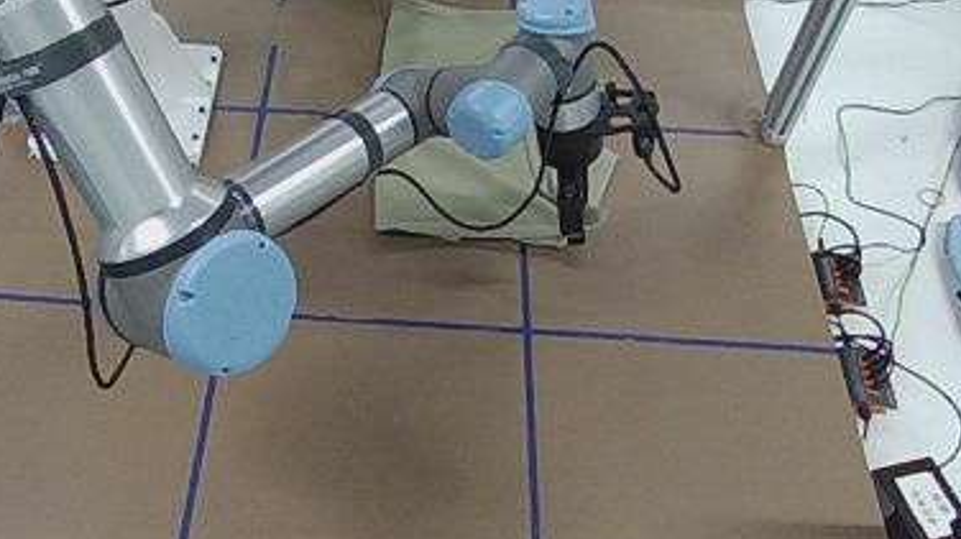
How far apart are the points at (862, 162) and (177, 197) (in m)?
1.31
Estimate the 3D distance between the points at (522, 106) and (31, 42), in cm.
48.3
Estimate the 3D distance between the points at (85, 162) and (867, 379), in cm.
108.4
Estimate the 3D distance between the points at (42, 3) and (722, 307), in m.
0.96
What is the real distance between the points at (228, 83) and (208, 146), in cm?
15.3
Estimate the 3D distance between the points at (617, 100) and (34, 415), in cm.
77.7
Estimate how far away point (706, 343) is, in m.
1.23
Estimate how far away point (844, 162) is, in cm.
156.2
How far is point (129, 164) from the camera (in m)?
0.68
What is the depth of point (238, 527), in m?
1.07
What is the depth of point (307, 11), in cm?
161.7
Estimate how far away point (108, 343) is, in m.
1.22
